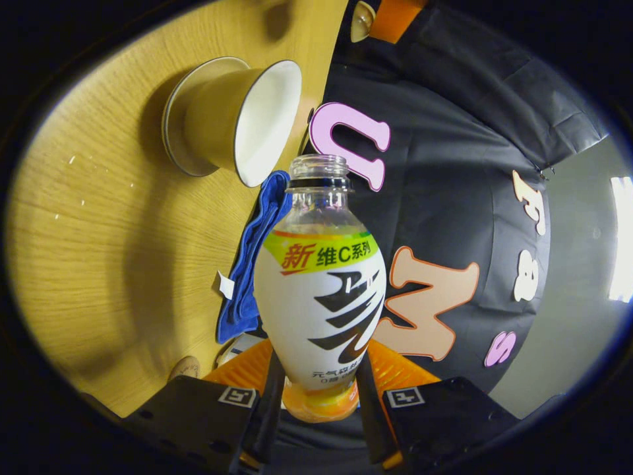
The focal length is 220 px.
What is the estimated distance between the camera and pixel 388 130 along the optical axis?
702 mm

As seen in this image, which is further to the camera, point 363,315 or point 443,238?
point 443,238

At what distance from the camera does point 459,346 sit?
0.524 m

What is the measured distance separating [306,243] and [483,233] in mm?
804

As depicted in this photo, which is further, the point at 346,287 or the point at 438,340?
the point at 438,340

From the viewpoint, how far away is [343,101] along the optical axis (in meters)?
0.660

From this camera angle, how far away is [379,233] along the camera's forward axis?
630mm

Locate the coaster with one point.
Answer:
(186, 367)

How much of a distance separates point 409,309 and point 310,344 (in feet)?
1.898

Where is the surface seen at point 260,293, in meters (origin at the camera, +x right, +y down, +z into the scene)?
(-0.025, 0.028, 0.087)

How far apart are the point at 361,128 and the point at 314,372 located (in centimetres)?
80.6

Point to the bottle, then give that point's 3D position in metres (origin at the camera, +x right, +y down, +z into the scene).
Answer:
[322,290], at (0.002, 0.022, 0.076)

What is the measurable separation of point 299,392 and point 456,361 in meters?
0.771

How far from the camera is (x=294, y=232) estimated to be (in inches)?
3.34

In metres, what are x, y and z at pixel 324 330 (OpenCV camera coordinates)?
(0.003, 0.042, 0.078)

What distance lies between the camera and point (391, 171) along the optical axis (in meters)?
0.698

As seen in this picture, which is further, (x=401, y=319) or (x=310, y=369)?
(x=401, y=319)

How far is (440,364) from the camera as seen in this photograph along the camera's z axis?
20.27 inches

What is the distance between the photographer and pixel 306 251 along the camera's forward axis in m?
0.079

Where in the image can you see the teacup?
(244, 125)
